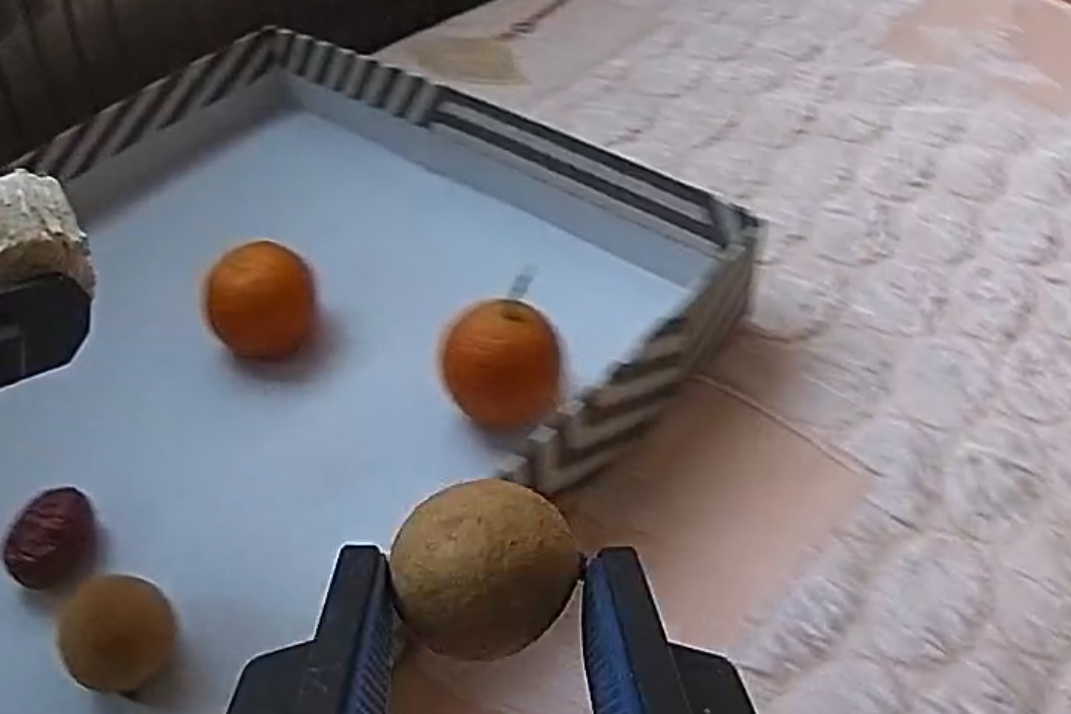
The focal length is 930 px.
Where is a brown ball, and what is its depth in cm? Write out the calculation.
Location: (482, 567)
Opposite edges: (414, 635), (547, 502)
Apparent span = sqrt((547 - 414)**2 + (635 - 502)**2) = 188 px
True span ~ 2.4 cm
Distance = focal length * true span / apparent span = 930 * 2.4 / 188 = 11.9 cm
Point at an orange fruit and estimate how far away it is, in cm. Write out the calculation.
Location: (256, 295)
Opposite edges: (259, 241), (259, 359)
Apparent span = 359 - 241 = 118 px
True span ~ 3.4 cm
Distance = focal length * true span / apparent span = 930 * 3.4 / 118 = 26.8 cm
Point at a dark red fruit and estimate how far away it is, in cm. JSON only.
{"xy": [48, 540], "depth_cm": 21.0}
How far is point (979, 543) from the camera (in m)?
0.208
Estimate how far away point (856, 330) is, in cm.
26.6
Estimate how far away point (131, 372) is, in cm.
27.1
